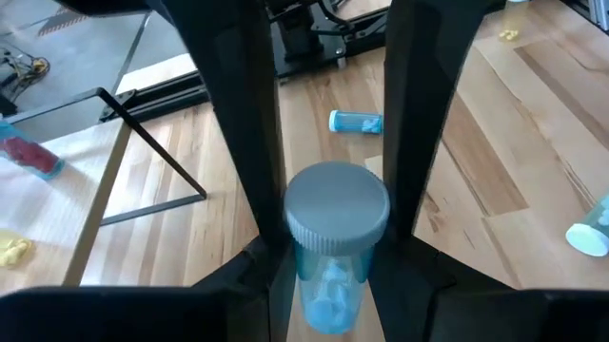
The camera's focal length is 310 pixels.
I'd like to know which is nearer the camera: the surface at (572, 206) or the surface at (575, 103).
the surface at (572, 206)
I'd like to know which is nearer the camera: the surface at (228, 157) or the surface at (545, 163).
the surface at (545, 163)
I'd like to know which is nearer the camera: the surface at (25, 205) or the surface at (522, 59).
the surface at (25, 205)
